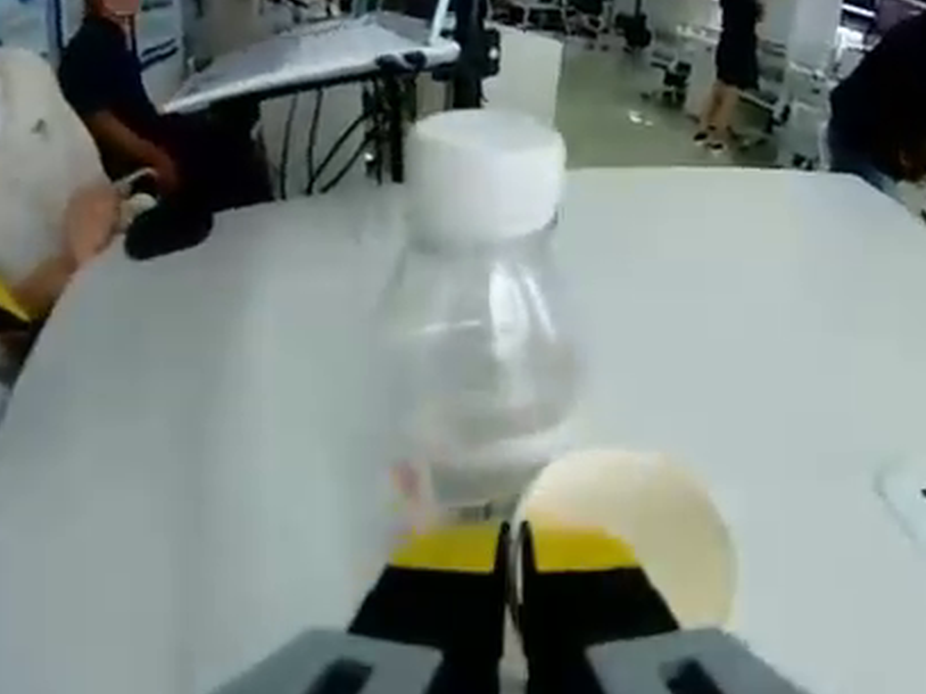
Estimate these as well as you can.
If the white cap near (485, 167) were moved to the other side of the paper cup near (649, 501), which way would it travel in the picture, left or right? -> Right.
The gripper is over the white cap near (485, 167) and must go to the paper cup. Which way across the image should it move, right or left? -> Right.
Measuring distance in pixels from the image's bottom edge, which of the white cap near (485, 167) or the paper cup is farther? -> The white cap.
